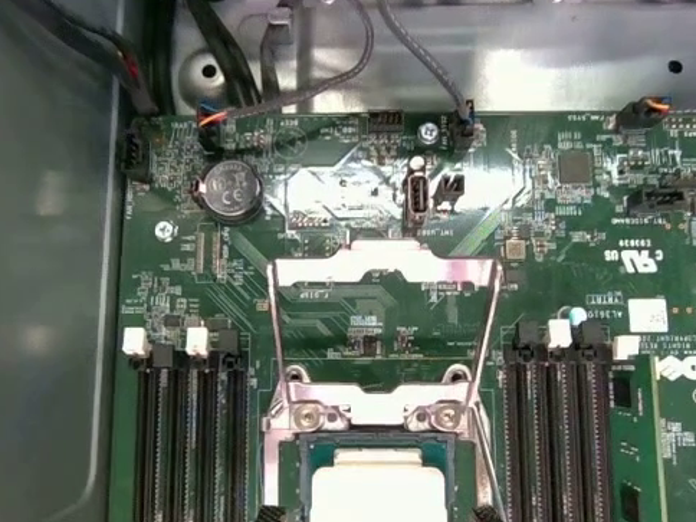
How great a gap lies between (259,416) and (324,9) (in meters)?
0.162

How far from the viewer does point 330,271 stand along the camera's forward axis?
15.0cm

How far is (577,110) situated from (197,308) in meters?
0.163

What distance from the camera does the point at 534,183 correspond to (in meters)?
0.205

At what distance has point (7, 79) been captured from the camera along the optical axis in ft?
0.466

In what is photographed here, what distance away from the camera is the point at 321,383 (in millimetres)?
189

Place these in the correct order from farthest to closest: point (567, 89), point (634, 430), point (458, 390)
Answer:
1. point (567, 89)
2. point (458, 390)
3. point (634, 430)

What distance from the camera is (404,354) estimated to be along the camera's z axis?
0.637 feet

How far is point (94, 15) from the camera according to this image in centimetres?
19.2

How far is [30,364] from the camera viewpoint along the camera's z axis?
0.149m

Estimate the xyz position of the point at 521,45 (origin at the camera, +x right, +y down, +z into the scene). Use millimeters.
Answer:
(69, -85, 229)

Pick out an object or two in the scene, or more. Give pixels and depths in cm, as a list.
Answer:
- green board [685, 509]: 18.4 cm
- cover [383, 256]: 14.9 cm

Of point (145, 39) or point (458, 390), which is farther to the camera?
point (145, 39)

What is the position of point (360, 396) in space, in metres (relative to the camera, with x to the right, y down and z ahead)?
(0.004, 0.044, 0.185)

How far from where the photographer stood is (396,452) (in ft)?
0.596

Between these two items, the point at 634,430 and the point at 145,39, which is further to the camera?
the point at 145,39

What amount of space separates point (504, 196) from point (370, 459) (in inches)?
4.03

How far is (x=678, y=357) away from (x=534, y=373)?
2.01 inches
